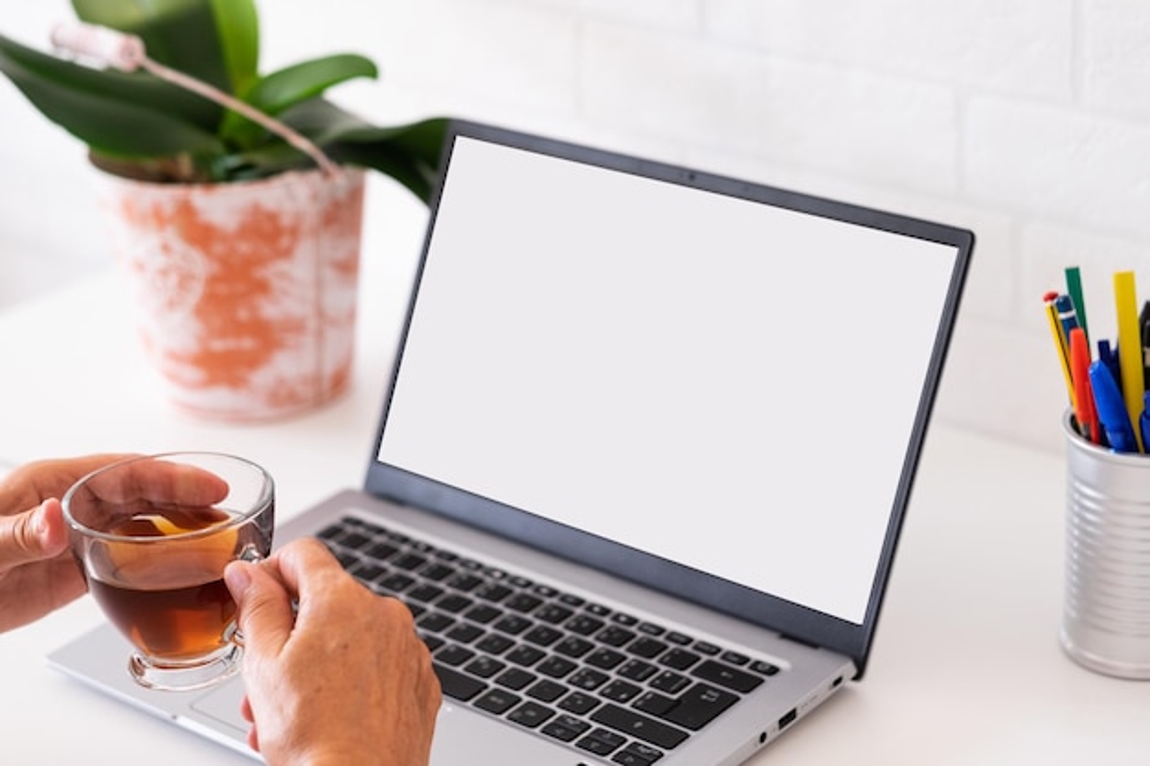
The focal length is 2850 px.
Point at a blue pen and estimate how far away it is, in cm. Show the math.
Location: (1112, 408)
Opposite edges: (1095, 362), (1127, 450)
Apparent span = sqrt((1127 - 1095)^2 + (450 - 362)^2) = 94 px
True span: about 4.1 cm
Distance = focal length * true span / apparent span = 2850 * 4.1 / 94 = 124.3 cm
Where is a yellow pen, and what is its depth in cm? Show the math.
Location: (1130, 349)
Opposite edges: (1123, 272), (1139, 450)
Apparent span = sqrt((1139 - 1123)^2 + (450 - 272)^2) = 179 px
True span: about 7.9 cm
Distance = focal length * true span / apparent span = 2850 * 7.9 / 179 = 125.8 cm
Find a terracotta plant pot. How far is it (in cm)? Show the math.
Location: (245, 287)
Opposite edges: (109, 175), (331, 397)
Apparent span = sqrt((331 - 109)^2 + (397 - 175)^2) = 314 px
True span: about 17.3 cm
Distance = focal length * true span / apparent span = 2850 * 17.3 / 314 = 157.0 cm
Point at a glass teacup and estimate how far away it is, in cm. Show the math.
Location: (171, 557)
Opposite edges: (169, 454), (175, 689)
Apparent span = sqrt((175 - 169)^2 + (689 - 454)^2) = 235 px
True span: about 10.0 cm
Distance = focal length * true span / apparent span = 2850 * 10.0 / 235 = 121.3 cm
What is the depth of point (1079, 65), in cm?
142.8
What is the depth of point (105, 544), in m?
1.183
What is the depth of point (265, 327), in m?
1.572
